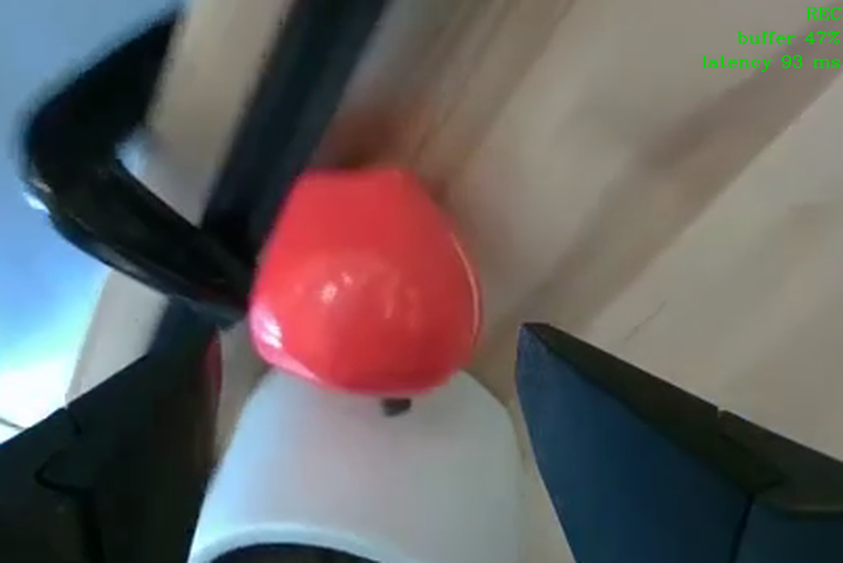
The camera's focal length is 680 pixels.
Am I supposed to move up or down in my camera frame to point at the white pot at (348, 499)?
Down
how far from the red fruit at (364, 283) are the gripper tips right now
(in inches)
1.8 in
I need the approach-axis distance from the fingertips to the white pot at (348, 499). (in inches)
1.7 in
